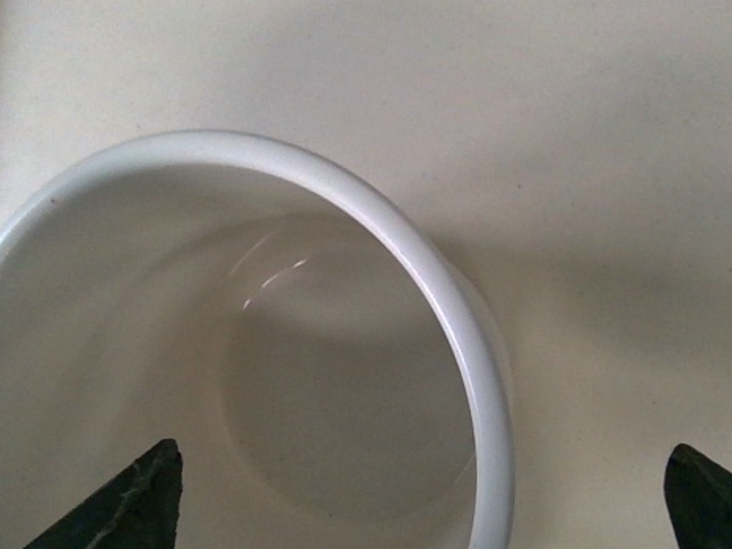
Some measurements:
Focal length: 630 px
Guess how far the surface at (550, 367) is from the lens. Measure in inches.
6.3 in
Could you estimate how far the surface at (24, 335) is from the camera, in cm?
10.8 cm
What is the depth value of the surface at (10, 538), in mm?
102 mm
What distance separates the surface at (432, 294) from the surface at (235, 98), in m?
0.132 m
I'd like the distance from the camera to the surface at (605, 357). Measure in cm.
15.6 cm
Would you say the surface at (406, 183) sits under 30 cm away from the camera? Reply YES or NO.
YES
